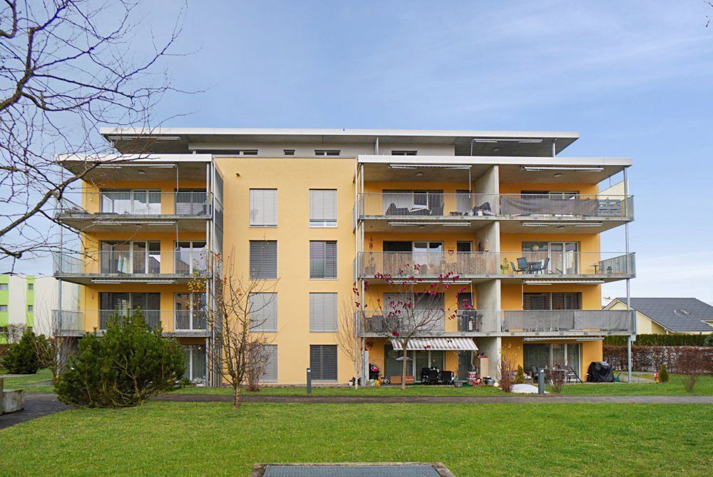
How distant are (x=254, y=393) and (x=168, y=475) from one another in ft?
42.0

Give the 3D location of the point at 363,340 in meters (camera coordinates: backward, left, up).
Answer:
(-27.45, -0.30, -4.47)

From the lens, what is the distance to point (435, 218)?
28.0 m

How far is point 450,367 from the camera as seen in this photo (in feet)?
96.4

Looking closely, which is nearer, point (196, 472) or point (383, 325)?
point (196, 472)

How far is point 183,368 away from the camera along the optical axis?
1772 centimetres

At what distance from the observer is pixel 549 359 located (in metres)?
29.9

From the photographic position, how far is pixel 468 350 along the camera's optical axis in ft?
97.2

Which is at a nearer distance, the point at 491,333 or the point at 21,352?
the point at 491,333

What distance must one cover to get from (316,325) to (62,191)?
24019 millimetres

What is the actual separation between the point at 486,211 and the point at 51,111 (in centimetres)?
2406

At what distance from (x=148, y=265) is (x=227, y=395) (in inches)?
434

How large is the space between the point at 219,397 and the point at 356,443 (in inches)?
391

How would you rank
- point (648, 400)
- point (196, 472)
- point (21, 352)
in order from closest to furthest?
point (196, 472)
point (648, 400)
point (21, 352)

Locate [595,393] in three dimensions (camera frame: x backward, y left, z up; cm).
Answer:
(-2141, -821, -530)

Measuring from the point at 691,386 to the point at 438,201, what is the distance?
43.0ft

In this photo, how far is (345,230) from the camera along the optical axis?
30125mm

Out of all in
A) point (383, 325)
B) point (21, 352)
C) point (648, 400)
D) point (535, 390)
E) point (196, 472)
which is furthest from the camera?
point (21, 352)

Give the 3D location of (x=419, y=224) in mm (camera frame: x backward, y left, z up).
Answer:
(-28531, -2885, 636)

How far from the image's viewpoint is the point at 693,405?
16609mm

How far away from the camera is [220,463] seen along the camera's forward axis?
9.38 meters

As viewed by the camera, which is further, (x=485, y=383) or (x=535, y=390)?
(x=485, y=383)

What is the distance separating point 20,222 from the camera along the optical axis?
5.90m
